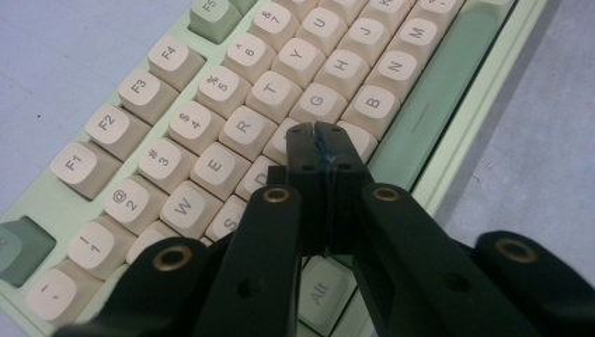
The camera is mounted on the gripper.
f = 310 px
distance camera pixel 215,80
It's roughly 12.3 cm from the lens.
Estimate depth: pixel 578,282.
Estimated at 5.4 cm.
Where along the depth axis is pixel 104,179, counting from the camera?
It's about 11.9 cm away.
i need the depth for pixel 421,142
About 11.0 cm.
